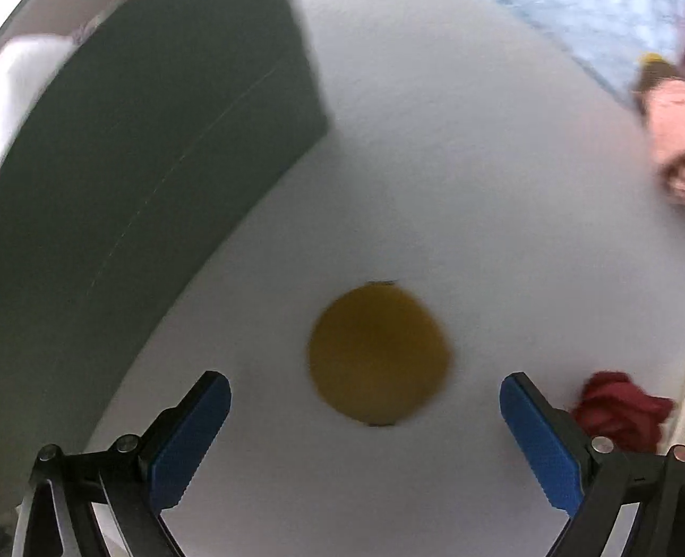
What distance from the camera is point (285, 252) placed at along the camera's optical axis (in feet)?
0.470

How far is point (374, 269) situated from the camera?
134mm

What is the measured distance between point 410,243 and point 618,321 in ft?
0.349

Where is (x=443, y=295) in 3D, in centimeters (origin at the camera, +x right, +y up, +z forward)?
(4.0, -0.7, 12.7)

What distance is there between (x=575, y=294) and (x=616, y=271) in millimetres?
27

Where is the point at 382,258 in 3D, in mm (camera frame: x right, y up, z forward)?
(16, 8, 133)

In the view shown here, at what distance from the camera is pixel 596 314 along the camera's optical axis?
113 millimetres

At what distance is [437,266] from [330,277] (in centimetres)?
4.5

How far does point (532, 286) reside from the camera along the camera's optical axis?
0.394ft

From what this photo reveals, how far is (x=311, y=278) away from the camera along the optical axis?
0.140 metres

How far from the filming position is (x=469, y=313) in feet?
0.408

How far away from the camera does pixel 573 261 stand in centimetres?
11.6

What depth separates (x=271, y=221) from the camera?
0.146 meters

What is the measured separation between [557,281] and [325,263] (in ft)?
0.331

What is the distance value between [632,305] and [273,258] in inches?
6.76

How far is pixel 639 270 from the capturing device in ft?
0.354

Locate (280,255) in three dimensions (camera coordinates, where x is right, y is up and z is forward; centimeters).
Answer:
(-2.8, 1.0, 14.4)
